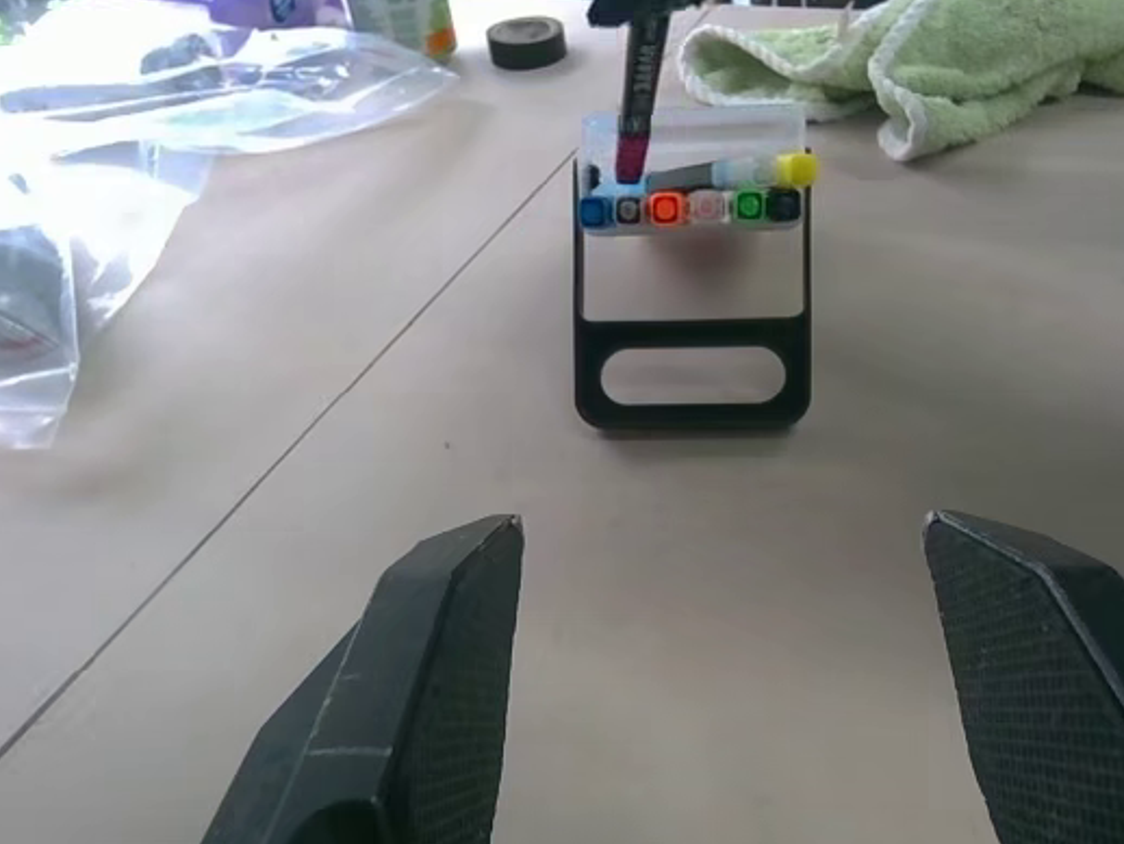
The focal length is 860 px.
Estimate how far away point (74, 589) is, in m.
0.234
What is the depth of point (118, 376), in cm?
30.5
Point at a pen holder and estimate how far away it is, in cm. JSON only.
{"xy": [686, 215], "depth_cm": 23.9}
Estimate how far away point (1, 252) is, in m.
0.283
